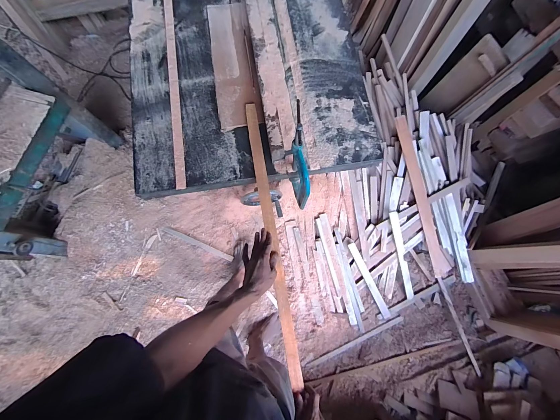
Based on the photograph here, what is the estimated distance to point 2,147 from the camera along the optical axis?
2.841ft

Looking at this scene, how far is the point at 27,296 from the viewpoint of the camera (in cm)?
141.0

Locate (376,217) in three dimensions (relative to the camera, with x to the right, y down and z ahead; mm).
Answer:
(500, 39, 1308)

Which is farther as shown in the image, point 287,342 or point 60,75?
point 60,75

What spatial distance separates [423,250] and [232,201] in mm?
1081

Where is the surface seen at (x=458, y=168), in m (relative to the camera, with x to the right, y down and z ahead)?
(0.909, -0.209, 1.287)

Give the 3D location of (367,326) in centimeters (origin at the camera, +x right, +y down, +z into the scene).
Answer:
(45.9, 60.8, 132.0)

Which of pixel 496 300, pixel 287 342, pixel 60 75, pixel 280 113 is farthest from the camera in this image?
pixel 60 75

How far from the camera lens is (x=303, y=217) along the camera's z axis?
1317mm

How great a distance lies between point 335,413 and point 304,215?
991 millimetres

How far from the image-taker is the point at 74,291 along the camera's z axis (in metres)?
1.33

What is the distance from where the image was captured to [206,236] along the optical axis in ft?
4.45

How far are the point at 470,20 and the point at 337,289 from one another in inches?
52.16

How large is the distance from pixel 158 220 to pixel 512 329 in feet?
6.30

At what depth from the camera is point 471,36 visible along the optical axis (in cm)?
129.8

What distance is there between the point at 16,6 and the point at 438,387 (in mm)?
2816

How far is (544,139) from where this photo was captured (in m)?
1.28

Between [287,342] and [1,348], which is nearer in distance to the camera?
[287,342]

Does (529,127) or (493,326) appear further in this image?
(493,326)

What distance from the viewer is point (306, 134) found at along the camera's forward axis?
29.36 inches

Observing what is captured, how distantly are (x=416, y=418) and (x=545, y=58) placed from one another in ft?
5.47

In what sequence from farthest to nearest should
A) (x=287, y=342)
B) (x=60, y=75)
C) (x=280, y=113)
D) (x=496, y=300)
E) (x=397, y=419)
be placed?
(x=60, y=75) → (x=496, y=300) → (x=397, y=419) → (x=280, y=113) → (x=287, y=342)

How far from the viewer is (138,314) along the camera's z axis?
1.28 metres
